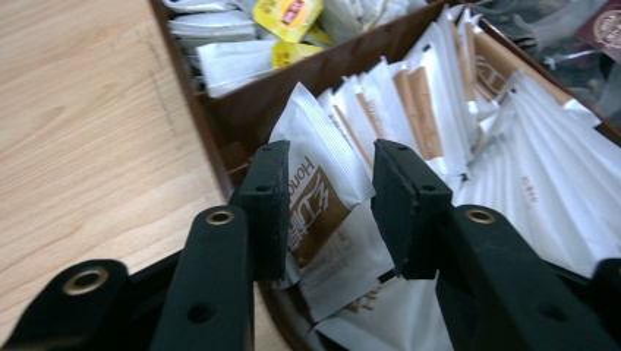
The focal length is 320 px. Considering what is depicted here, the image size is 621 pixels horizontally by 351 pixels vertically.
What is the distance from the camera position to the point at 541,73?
4.72 inches

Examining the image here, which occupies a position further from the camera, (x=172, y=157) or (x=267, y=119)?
(x=172, y=157)

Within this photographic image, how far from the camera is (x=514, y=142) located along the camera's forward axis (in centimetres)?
10.8

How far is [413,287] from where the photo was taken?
0.105 meters

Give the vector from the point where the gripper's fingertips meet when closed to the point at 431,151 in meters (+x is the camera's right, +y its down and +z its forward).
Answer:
(0.040, -0.004, 0.011)

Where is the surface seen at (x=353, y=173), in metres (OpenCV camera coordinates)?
(0.014, -0.001, 0.104)

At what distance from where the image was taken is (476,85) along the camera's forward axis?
0.120m

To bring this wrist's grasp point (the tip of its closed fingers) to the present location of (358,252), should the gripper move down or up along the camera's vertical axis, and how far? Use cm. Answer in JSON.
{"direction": "down", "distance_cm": 3.3}

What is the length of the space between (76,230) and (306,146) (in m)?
0.143

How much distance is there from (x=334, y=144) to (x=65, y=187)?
171 millimetres

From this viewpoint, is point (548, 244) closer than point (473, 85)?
Yes

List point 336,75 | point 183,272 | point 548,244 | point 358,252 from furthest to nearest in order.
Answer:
point 336,75
point 358,252
point 548,244
point 183,272

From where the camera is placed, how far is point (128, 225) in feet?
0.552

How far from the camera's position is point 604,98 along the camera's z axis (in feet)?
0.376

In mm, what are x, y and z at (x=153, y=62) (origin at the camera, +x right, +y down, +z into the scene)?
(-111, -80, 222)

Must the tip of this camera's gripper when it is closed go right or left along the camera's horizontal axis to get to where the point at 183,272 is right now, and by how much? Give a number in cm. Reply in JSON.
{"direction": "left", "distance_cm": 2.7}

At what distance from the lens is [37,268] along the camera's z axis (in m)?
0.164

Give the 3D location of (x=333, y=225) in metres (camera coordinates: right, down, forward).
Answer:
(0.008, 0.019, 0.119)

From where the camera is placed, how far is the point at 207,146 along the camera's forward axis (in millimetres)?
111

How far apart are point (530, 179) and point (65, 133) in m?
0.251

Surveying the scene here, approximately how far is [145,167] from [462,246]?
0.572 feet

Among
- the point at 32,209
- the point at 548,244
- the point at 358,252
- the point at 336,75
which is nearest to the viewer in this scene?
the point at 548,244

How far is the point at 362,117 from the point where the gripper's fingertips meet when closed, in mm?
39

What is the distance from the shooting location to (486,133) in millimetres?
111

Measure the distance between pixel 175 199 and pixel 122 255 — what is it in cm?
3.7

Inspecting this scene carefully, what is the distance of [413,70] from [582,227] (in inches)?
3.20

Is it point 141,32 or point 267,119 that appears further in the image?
point 141,32
